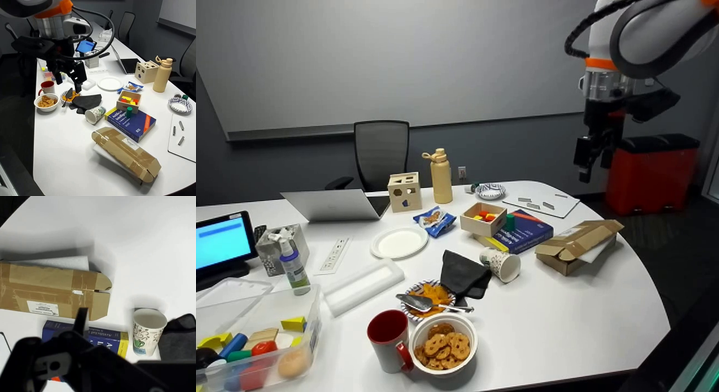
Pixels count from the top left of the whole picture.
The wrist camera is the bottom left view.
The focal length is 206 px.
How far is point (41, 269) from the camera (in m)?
0.453
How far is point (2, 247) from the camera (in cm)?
53.4
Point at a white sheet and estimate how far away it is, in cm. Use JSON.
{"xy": [63, 263], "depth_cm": 46.0}
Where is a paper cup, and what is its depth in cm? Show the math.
Position in the image: (147, 335)
Edge pixels: (149, 308), (149, 356)
Size in the image = 356 − 308 = 48 px
Physical size ≈ 13.1 cm
Distance = focal length × physical size ÷ size in the image = 206 × 13.1 ÷ 48 = 56.2 cm
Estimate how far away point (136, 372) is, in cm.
7.9
